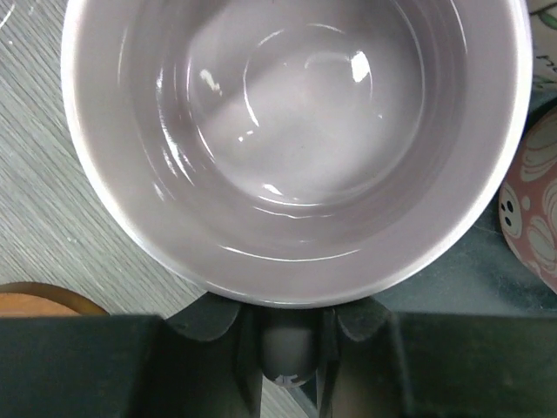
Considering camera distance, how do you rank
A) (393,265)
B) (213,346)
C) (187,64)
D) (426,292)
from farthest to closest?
1. (426,292)
2. (187,64)
3. (393,265)
4. (213,346)

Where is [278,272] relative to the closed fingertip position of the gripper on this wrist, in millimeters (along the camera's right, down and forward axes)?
(-4, -3, -55)

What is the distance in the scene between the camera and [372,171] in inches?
4.68

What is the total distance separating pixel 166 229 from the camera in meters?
0.094

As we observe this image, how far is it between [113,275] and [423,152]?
0.159 metres

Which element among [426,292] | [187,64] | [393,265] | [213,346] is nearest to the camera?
[213,346]

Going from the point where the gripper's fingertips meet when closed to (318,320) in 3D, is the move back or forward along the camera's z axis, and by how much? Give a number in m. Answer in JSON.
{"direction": "back", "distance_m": 0.047}

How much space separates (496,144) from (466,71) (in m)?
0.021

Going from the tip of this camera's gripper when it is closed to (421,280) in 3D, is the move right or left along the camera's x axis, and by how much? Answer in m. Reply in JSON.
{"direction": "right", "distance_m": 0.062}

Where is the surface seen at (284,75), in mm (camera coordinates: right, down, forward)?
(2, -43, 122)

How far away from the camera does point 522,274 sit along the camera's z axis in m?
0.166

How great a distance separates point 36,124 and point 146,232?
12.0 cm

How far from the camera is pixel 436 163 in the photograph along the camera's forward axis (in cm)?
9.4

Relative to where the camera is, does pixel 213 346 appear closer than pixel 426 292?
Yes

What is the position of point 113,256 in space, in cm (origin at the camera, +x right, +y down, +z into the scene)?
(-8.1, 2.3, 18.7)

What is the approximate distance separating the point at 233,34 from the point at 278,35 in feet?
0.047

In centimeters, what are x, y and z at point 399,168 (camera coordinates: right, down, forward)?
(3.7, -1.2, 11.3)

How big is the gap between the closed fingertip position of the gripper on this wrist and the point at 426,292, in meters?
0.072

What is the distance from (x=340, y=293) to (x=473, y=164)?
4.2 cm

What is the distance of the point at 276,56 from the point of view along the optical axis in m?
0.121

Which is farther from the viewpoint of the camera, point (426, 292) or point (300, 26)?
point (426, 292)

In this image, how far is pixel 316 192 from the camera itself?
0.123m

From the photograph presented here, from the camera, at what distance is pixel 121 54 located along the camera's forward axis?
0.308ft

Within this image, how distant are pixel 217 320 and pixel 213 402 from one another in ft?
0.058

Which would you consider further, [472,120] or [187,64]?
[187,64]

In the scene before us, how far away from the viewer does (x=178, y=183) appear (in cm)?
10.8

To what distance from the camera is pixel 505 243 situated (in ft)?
0.530
